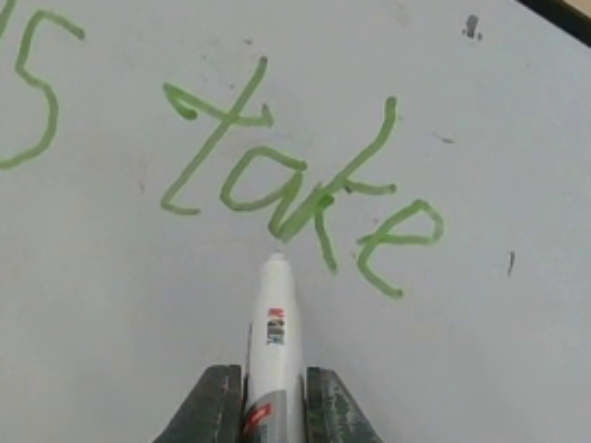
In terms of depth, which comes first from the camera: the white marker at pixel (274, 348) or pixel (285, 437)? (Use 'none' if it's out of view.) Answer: pixel (285, 437)
